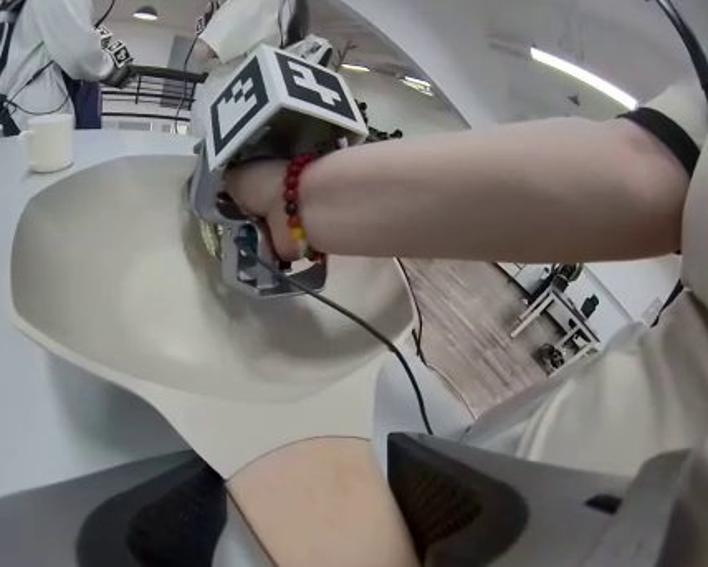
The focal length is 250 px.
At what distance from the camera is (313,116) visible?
0.445 feet

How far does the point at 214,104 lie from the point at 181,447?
23.7 centimetres

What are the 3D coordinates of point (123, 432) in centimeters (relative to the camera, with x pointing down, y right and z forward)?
(9.1, -14.2, 9.7)

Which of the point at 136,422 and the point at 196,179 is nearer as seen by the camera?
the point at 136,422

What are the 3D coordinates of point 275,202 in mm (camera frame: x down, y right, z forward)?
(-55, -50, 157)

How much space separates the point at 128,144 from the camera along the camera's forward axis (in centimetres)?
41.8

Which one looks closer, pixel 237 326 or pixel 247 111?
pixel 247 111

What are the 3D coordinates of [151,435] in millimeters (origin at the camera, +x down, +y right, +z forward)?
(95, -126, 106)

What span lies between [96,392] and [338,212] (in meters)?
0.199

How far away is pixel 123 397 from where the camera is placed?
0.366 feet

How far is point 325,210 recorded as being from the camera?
0.470 feet

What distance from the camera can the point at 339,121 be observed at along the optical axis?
14.3 centimetres

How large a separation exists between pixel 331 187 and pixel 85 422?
8.36 inches

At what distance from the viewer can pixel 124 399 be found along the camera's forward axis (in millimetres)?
112

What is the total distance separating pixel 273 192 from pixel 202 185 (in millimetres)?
53

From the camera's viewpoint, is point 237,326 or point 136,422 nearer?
point 136,422

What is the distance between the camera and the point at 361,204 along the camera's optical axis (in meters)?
0.135

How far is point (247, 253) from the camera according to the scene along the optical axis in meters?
0.168

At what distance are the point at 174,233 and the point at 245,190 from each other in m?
0.120

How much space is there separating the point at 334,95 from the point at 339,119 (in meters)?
0.024

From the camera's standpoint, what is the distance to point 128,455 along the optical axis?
89 millimetres
